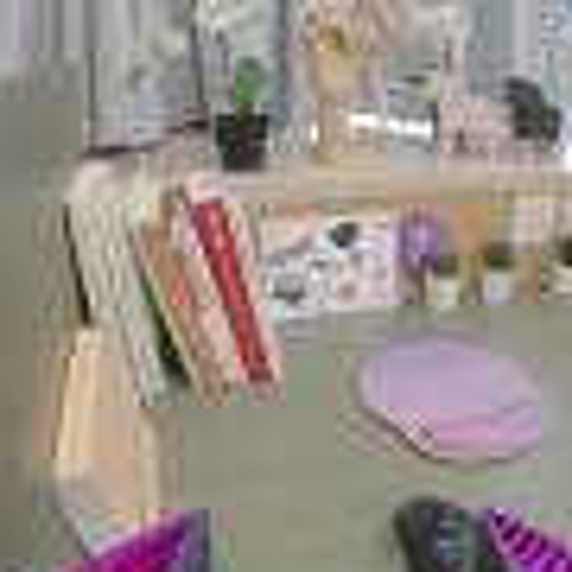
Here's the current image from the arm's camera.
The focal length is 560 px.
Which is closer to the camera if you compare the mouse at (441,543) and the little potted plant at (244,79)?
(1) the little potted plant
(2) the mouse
(2)
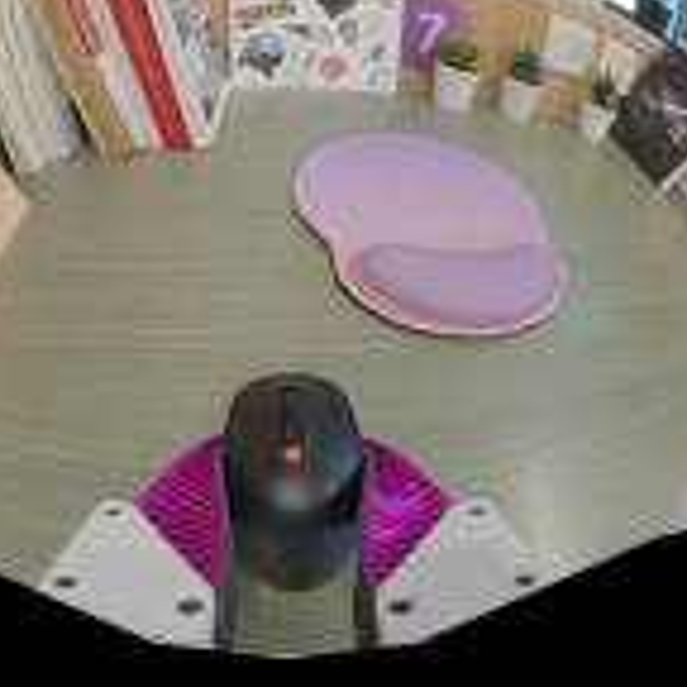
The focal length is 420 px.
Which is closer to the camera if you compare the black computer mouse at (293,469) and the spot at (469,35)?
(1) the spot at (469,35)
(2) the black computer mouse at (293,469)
(2)
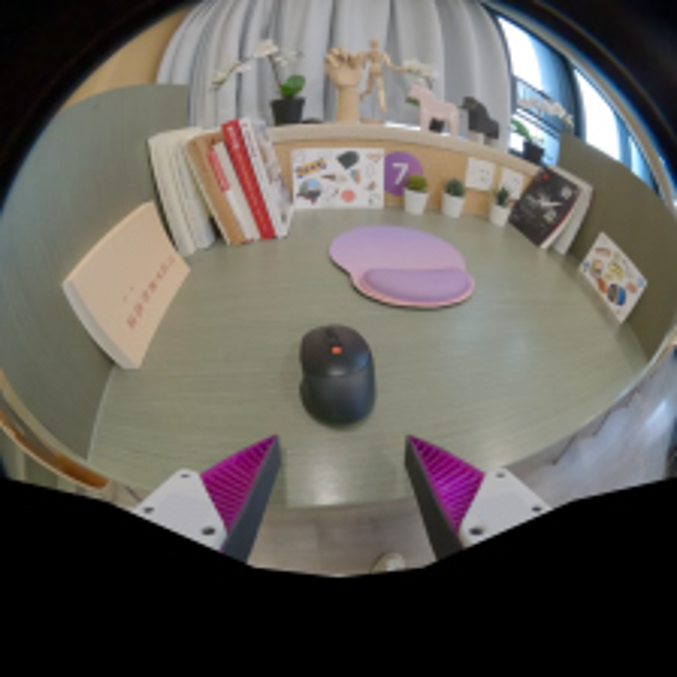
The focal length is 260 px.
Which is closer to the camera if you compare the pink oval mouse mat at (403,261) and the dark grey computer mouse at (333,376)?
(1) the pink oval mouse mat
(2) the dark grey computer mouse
(2)
